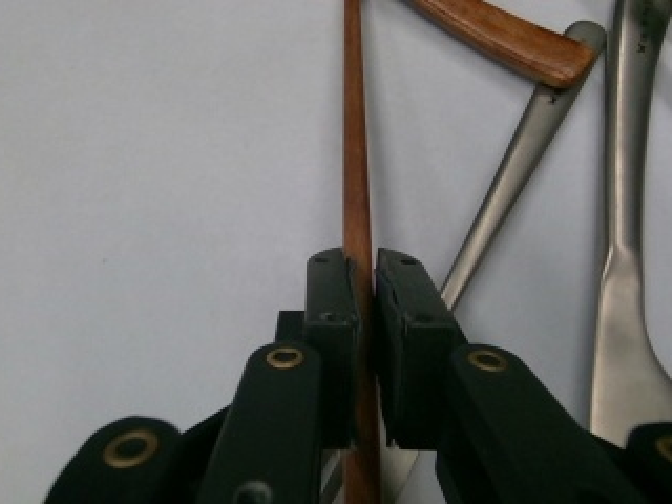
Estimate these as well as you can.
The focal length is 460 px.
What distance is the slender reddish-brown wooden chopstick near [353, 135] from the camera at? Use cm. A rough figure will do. 13 cm
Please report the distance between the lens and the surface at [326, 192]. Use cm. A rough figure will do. 14 cm
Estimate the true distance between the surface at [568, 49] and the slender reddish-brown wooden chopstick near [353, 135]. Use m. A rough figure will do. 0.07 m
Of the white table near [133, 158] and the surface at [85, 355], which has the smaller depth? the surface at [85, 355]
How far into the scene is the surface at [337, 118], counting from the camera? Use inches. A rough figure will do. 6 in
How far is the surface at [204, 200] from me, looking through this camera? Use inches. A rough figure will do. 6 in
